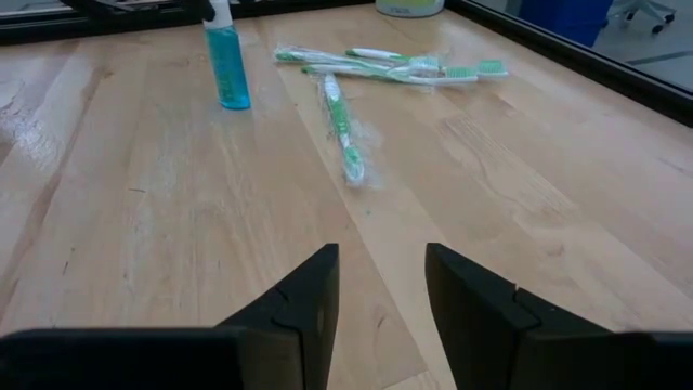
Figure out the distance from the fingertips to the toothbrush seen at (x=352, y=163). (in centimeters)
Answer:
15.2
